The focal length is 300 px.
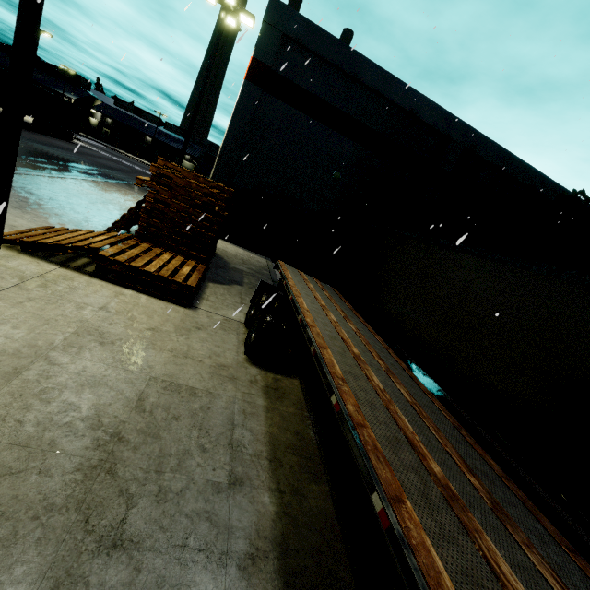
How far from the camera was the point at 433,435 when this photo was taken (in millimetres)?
3129

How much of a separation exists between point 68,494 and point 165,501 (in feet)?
2.55

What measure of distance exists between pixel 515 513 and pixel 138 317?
5.74 metres

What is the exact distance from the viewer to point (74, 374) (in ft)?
11.8

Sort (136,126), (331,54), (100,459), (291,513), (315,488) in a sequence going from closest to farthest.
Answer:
(100,459) < (291,513) < (315,488) < (331,54) < (136,126)

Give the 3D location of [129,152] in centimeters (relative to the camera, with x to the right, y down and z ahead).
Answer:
(-3625, -3120, 6462)

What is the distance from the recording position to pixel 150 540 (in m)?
2.40

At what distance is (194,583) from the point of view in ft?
7.45

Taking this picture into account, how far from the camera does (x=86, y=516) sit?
237 cm

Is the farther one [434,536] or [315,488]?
[315,488]

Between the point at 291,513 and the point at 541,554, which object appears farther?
the point at 291,513

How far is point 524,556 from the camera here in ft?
6.81

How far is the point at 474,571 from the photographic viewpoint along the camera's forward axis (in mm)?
1717

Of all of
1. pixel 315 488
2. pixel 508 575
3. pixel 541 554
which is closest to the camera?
pixel 508 575

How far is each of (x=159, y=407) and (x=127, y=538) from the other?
4.87 ft

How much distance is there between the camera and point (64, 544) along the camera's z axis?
2.16 m

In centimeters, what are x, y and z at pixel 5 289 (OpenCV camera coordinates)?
(-444, -8, 454)

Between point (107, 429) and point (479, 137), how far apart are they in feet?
67.8

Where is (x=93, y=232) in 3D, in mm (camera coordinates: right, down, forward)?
(-4908, -1516, 7188)

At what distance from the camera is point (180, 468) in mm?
3066

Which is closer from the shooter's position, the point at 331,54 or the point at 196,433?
the point at 196,433

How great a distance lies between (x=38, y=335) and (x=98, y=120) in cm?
8859

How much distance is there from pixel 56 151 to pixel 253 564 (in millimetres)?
29642
